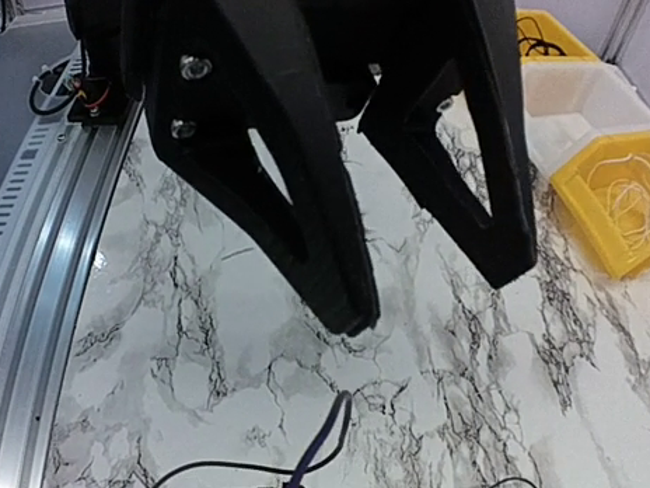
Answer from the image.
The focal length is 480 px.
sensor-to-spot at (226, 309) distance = 35.7 cm.
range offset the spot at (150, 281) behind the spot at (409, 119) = 22.2 cm.
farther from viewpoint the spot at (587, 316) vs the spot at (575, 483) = The spot at (587, 316).
